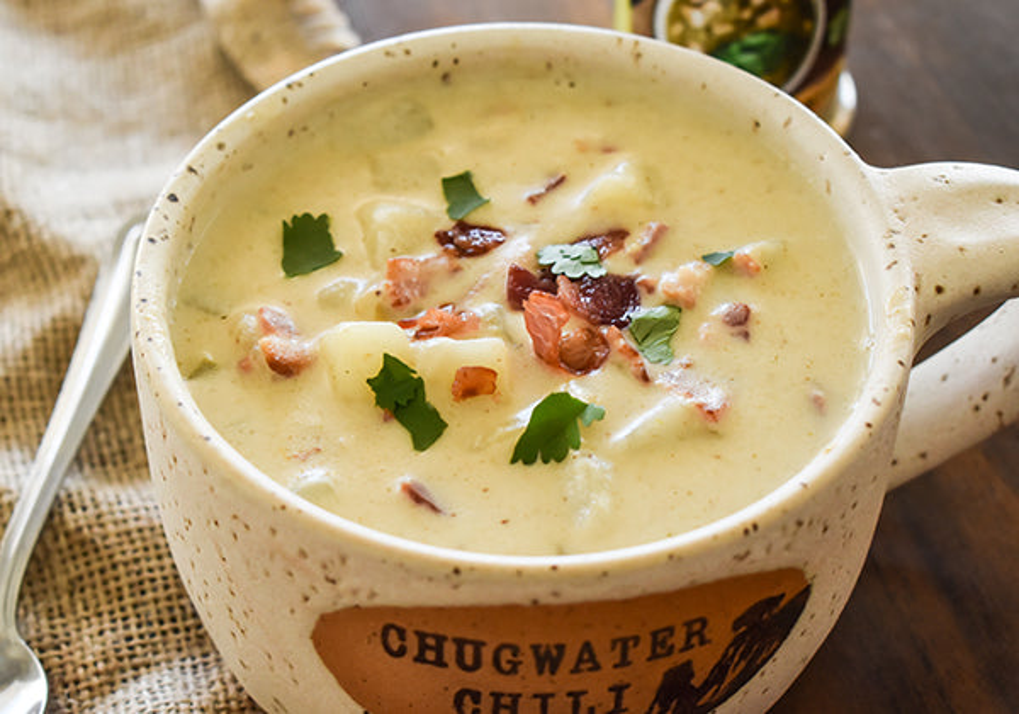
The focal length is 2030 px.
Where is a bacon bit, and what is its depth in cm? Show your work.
Location: (602, 298)
Edge pixels: (557, 291), (639, 303)
Size in the image = √((639 − 557)² + (303 − 291)²) = 83 px
Physical size ≈ 1.3 cm
Depth = focal length × physical size ÷ size in the image = 2030 × 1.3 ÷ 83 = 31.8 cm
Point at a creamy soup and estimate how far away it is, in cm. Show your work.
Location: (523, 313)
Edge pixels: (177, 303), (865, 323)
Size in the image = √((865 − 177)² + (323 − 303)²) = 688 px
Physical size ≈ 11.0 cm
Depth = focal length × physical size ÷ size in the image = 2030 × 11.0 ÷ 688 = 32.5 cm
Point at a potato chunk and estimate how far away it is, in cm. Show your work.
Location: (360, 356)
Edge pixels: (330, 378), (398, 327)
Size in the image = √((398 − 330)² + (378 − 327)²) = 85 px
Physical size ≈ 1.3 cm
Depth = focal length × physical size ÷ size in the image = 2030 × 1.3 ÷ 85 = 31.0 cm
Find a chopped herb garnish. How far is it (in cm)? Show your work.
Location: (554, 429)
Edge pixels: (512, 463), (586, 403)
Size in the image = √((586 − 512)² + (463 − 403)²) = 95 px
Physical size ≈ 1.4 cm
Depth = focal length × physical size ÷ size in the image = 2030 × 1.4 ÷ 95 = 29.9 cm
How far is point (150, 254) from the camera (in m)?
0.315
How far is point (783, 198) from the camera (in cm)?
34.3
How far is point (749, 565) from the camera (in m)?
0.284
